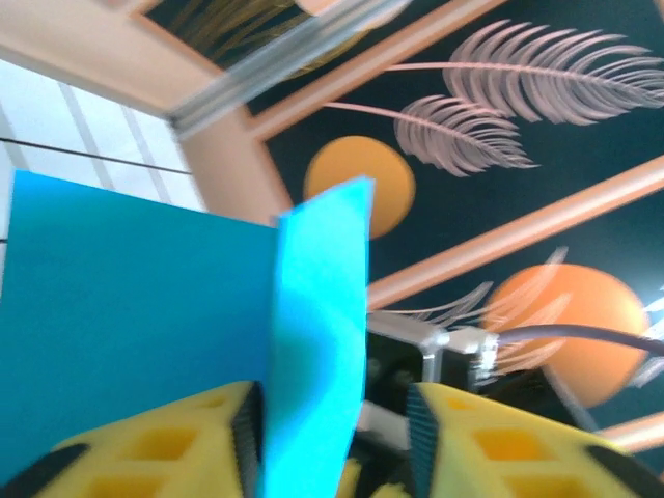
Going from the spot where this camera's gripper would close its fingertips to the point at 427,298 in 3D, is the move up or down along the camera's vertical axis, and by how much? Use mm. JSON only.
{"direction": "down", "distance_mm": 43}

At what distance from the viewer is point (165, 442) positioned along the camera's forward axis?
0.07 metres

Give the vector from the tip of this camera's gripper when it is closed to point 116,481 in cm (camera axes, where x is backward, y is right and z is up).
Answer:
(3.7, -3.1, 0.2)

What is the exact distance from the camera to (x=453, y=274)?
66.6cm

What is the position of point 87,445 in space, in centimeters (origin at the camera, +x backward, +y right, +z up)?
(-6.3, -3.7, -3.0)

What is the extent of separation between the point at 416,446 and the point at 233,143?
0.72 m

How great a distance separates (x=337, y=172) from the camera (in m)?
0.70

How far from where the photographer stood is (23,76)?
0.43 m

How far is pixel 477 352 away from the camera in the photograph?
19.8 cm

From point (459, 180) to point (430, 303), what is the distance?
20.6 cm

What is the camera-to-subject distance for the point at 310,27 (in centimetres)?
66.3

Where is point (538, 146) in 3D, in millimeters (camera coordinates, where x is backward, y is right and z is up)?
(-619, 317, 159)

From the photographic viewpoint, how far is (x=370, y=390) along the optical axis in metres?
0.20

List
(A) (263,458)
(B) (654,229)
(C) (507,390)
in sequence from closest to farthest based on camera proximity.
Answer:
(A) (263,458) < (C) (507,390) < (B) (654,229)

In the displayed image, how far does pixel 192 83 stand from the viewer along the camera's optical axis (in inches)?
26.44

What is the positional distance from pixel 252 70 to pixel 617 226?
62.3 cm

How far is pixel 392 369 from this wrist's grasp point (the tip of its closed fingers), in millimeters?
106

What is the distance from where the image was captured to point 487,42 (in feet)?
2.06

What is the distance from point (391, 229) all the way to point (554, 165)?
0.26m

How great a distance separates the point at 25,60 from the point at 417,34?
536 mm

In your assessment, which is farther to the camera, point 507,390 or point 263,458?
point 507,390

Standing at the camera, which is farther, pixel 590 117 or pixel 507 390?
pixel 590 117

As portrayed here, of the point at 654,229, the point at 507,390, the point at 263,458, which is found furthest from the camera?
the point at 654,229

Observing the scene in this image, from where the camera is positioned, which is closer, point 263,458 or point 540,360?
point 263,458

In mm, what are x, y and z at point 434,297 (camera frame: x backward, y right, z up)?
(-676, 172, -75)

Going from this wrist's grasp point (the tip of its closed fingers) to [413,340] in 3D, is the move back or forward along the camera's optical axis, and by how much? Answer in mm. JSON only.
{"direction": "forward", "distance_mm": 92}

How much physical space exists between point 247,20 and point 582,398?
0.74 metres
